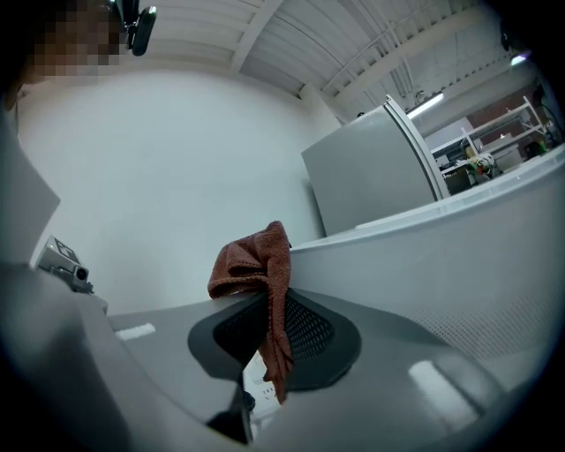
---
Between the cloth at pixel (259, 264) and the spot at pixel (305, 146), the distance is 117 centimeters.
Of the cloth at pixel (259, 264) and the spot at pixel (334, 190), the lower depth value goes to the cloth at pixel (259, 264).
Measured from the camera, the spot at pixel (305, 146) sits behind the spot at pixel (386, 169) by 58 centimeters.
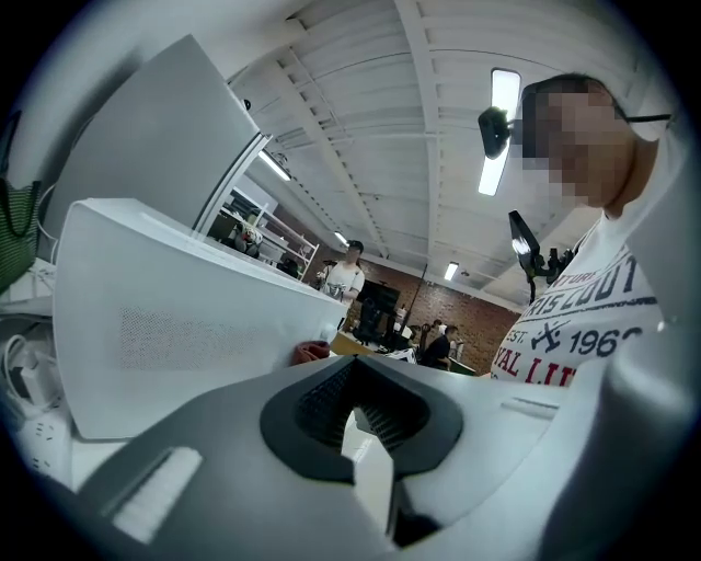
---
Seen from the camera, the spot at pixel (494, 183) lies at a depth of 116 centimeters.
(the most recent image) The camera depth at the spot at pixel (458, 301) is 434 centimeters.
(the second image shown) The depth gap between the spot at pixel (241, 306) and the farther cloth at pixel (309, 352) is 11 centimeters.
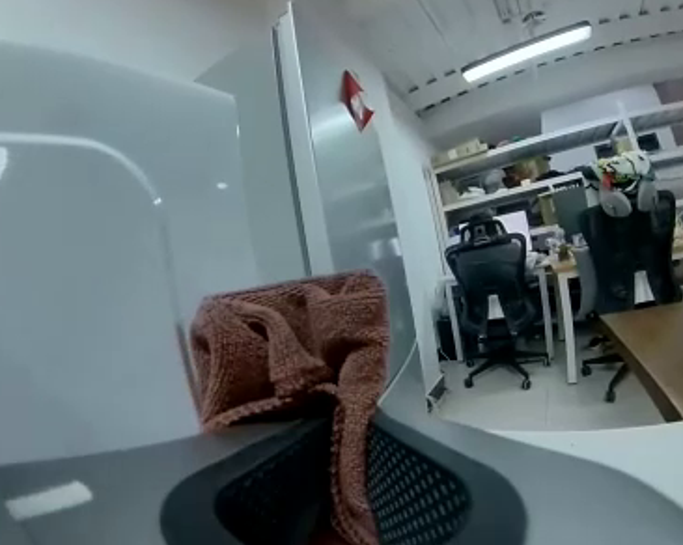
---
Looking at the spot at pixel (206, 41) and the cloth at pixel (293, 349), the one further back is the spot at pixel (206, 41).
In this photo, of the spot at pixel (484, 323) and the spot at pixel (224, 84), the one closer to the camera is the spot at pixel (224, 84).
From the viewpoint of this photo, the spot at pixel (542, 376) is 161 centimeters away.
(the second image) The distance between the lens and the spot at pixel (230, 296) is 16 centimeters.
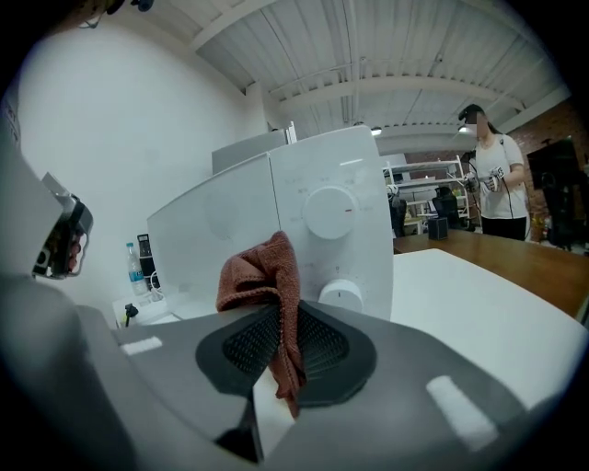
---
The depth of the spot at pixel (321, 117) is 225 centimeters.
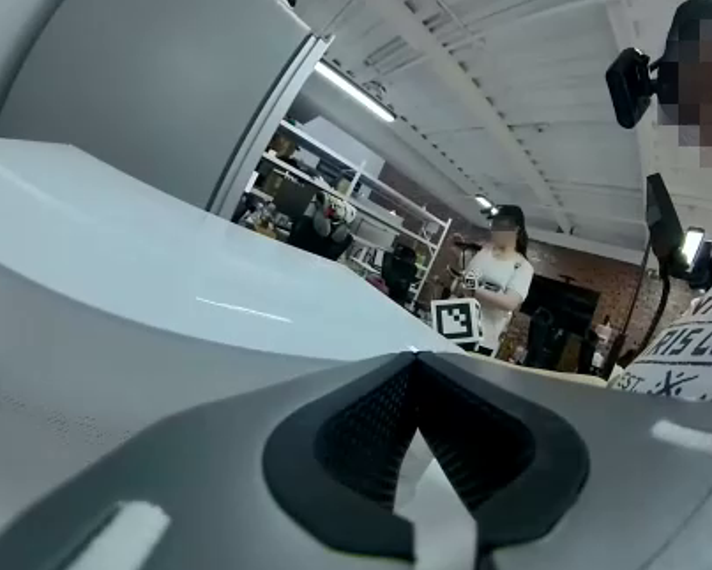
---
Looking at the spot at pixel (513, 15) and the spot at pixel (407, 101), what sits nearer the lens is the spot at pixel (513, 15).
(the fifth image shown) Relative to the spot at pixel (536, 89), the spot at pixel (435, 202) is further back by 268 centimeters.
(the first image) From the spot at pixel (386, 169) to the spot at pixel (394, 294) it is 59 centimeters.
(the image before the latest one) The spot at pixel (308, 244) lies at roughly 12 centimeters from the camera.
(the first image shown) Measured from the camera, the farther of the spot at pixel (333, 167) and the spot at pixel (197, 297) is the spot at pixel (333, 167).
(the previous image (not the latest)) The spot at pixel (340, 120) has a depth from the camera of 233 centimeters.
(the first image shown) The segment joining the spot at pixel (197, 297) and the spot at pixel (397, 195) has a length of 85 centimeters.
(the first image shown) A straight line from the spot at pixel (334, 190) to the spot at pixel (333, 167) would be 12 centimeters long.
